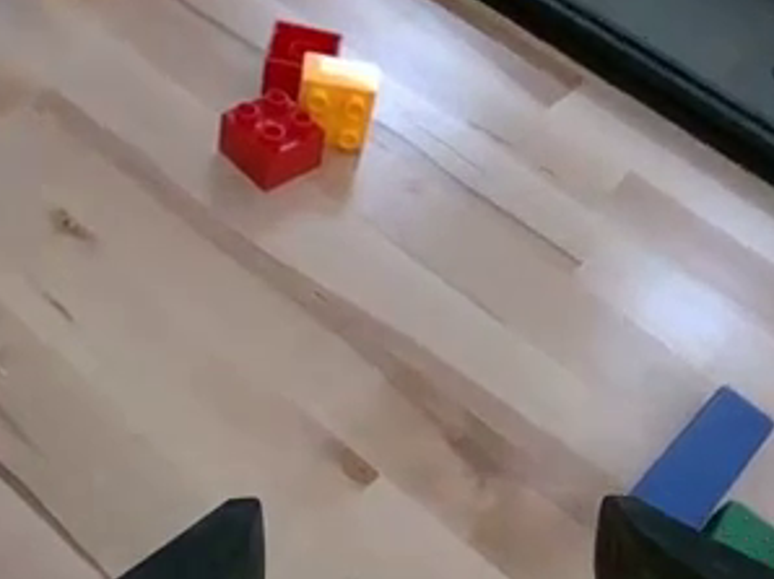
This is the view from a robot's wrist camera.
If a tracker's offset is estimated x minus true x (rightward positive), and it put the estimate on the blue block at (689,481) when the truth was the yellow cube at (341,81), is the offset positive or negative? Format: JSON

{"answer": "positive"}

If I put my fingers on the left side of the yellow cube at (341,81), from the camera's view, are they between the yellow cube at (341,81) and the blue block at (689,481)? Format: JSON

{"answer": "no"}

